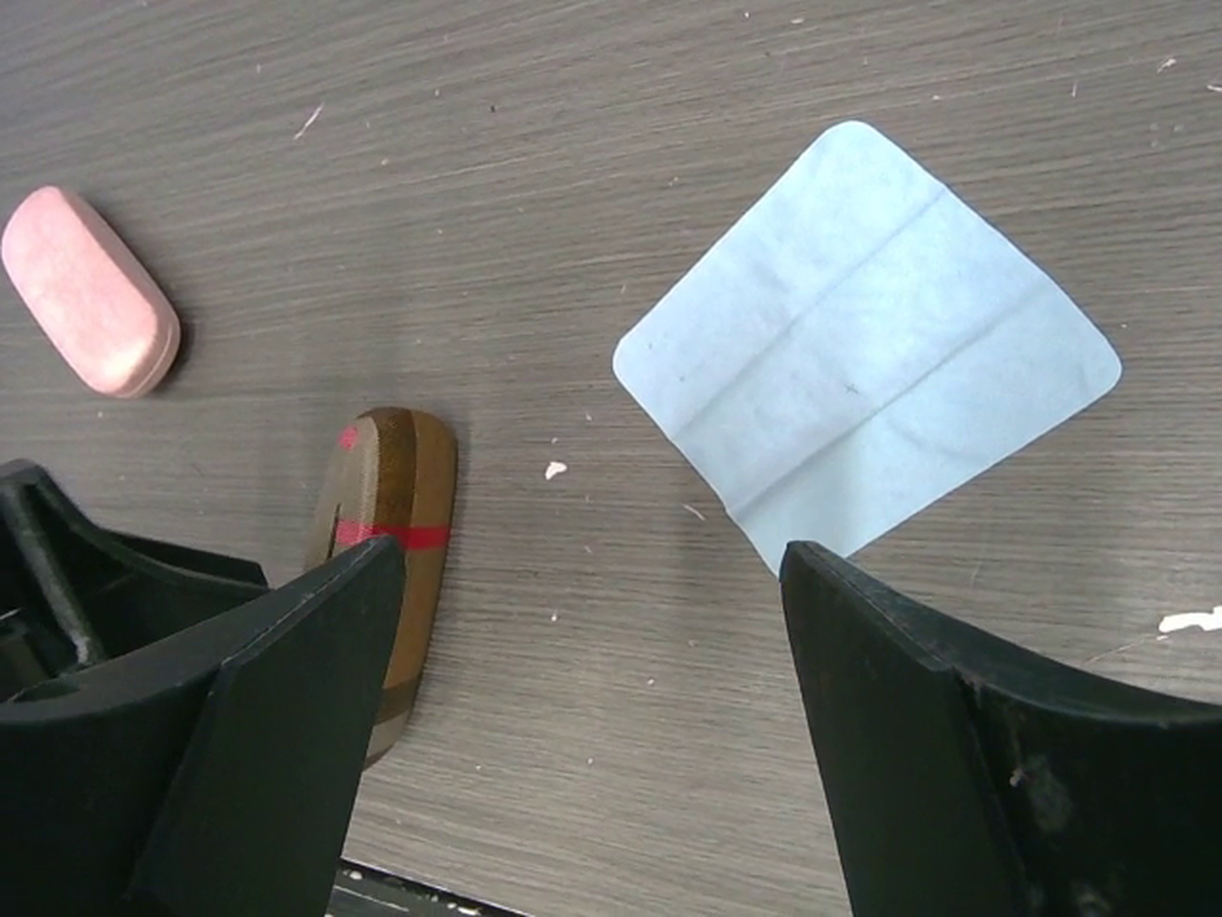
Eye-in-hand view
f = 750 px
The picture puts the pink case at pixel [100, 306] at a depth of 407 millimeters.
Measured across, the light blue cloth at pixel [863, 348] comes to 134 millimeters.
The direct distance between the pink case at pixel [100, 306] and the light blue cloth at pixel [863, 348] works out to 396 millimeters.
